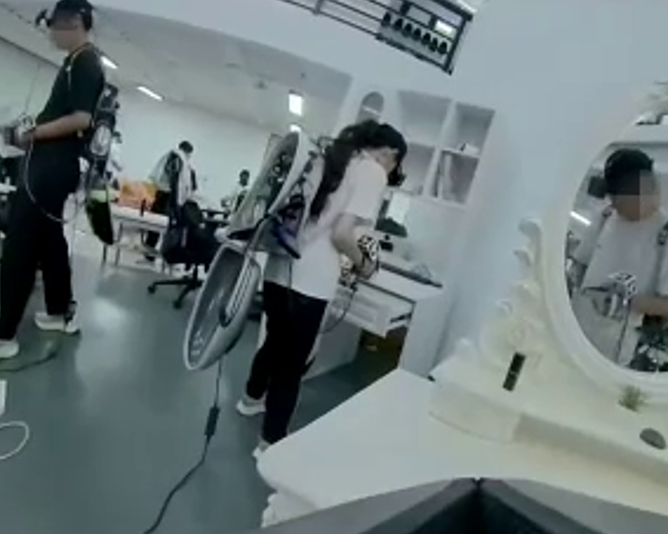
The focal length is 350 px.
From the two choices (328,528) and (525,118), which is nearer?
(328,528)

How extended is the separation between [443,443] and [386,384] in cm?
20.6

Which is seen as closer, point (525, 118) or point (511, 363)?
point (511, 363)

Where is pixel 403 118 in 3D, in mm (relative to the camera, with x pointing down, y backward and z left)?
(-991, -2302, -407)

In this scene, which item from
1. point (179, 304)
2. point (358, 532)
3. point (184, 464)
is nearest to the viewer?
point (358, 532)

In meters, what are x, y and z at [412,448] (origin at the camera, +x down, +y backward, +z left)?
(0.288, -0.519, -0.109)

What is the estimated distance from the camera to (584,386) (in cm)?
53.6

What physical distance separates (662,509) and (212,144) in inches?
213.40

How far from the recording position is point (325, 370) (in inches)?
92.14

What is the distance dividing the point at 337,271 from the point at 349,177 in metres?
0.322

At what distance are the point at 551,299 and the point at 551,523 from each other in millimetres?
635

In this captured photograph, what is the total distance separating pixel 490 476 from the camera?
0.454 metres

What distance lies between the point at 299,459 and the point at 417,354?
1.618 metres

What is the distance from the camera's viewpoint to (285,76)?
400.2cm

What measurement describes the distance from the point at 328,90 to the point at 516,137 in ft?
8.979

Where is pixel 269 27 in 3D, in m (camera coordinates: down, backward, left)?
(-2.273, -3.336, 0.764)

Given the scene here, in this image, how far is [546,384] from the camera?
0.579 meters

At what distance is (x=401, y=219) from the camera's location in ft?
10.605

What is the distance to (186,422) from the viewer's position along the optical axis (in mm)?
1623

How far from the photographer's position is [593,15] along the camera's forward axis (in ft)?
4.881

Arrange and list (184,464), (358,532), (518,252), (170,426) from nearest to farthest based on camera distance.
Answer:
(358,532), (518,252), (184,464), (170,426)

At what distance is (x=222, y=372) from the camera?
212.3 centimetres

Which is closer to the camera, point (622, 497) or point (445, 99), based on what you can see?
point (622, 497)
